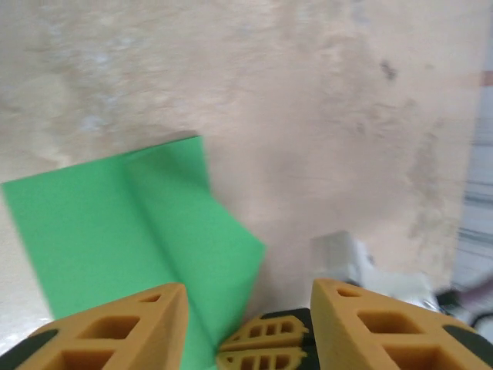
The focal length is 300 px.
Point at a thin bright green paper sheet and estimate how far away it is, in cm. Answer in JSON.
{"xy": [117, 227], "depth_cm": 15.6}
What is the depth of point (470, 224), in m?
0.569
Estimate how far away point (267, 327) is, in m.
0.212
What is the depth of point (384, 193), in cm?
33.8
